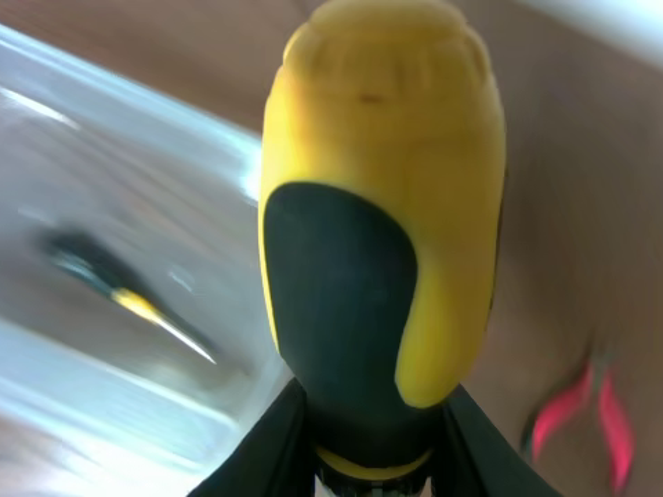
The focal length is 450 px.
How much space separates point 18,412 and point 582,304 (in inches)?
17.16

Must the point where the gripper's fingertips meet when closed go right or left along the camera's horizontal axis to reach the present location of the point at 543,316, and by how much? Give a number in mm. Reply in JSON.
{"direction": "right", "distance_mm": 166}

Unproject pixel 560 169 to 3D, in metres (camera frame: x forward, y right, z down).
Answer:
(0.378, 0.201, -0.070)

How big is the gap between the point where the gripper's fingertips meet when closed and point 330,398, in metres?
0.025

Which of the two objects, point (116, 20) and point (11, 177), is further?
point (116, 20)

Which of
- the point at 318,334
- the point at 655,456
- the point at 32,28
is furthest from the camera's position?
the point at 32,28

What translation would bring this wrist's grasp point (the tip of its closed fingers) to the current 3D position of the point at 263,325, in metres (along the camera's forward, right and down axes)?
(0.254, -0.059, 0.024)

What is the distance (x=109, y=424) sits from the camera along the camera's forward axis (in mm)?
334

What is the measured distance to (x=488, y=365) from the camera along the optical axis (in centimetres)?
34.7

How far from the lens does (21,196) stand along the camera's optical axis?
1.188 ft

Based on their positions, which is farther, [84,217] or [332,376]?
[84,217]

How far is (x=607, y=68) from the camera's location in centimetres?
39.6

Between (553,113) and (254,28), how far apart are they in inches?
10.82

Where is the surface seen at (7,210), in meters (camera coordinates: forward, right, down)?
(0.360, -0.246, -0.029)

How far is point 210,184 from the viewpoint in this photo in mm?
367

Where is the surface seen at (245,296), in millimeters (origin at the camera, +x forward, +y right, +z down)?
(352, -66, 37)

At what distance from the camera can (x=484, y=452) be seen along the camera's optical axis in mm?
61

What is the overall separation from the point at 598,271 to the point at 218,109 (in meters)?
0.347

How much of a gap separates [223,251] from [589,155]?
1.070 ft

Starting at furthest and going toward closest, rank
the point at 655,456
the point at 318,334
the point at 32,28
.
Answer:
the point at 32,28 → the point at 655,456 → the point at 318,334

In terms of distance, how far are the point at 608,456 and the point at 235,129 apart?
0.399 meters

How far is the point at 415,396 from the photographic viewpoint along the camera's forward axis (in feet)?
0.231

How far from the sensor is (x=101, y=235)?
1.175 ft

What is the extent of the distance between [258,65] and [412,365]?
0.371m

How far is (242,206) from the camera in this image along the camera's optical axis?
365 mm

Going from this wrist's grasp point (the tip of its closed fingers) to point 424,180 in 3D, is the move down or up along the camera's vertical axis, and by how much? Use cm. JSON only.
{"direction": "up", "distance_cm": 4.3}

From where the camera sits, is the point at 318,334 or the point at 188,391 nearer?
the point at 318,334
